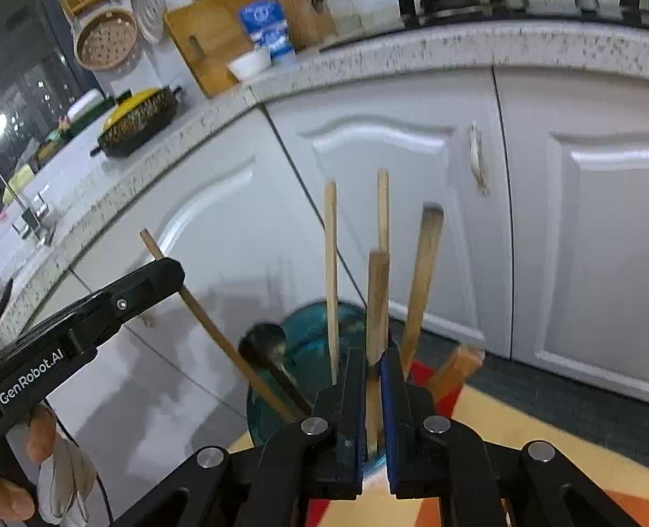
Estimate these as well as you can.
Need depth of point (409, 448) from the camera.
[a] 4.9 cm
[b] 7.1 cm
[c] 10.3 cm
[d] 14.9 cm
[b]

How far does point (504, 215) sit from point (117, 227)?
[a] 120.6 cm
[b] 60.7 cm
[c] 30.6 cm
[b]

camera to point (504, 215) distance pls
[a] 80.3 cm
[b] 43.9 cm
[b]

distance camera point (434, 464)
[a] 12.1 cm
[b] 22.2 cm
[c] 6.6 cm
[c]

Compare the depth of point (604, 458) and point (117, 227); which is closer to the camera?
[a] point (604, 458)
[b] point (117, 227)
[a]

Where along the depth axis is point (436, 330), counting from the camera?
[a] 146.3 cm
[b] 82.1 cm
[b]

